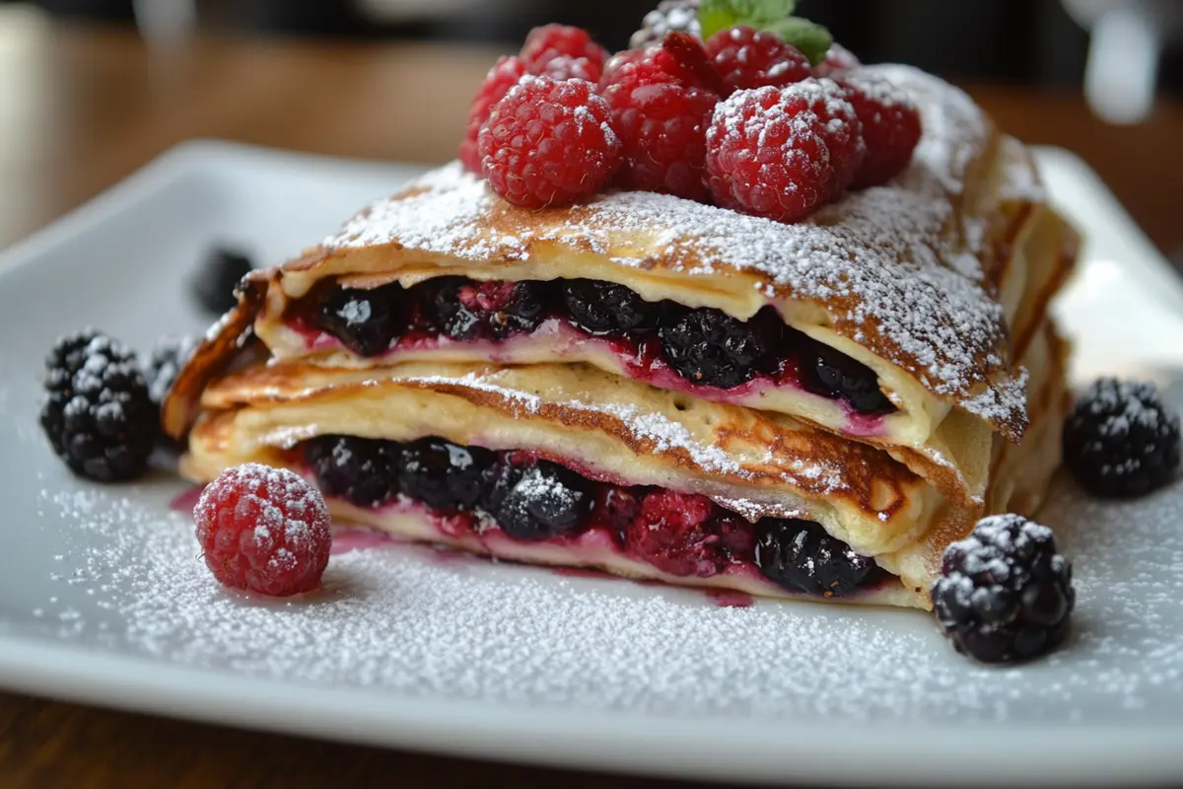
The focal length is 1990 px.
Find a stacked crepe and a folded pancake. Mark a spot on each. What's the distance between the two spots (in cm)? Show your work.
Stacked crepe: pixel (653, 414), depth ~ 28.3 cm
Folded pancake: pixel (712, 294), depth ~ 27.1 cm
Gap in the image plane ~ 1.8 cm
Depth gap = 28.3 - 27.1 = 1.2 cm
Total distance = sqrt(gap in the image plane**2 + depth gap**2) = sqrt(1.8**2 + 1.2**2) = 2.2 cm
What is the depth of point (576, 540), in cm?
29.0
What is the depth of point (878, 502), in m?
0.27
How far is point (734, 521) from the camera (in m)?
0.28
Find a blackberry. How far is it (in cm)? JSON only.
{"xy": [99, 408], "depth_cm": 30.8}
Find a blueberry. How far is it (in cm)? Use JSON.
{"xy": [810, 558], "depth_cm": 27.8}
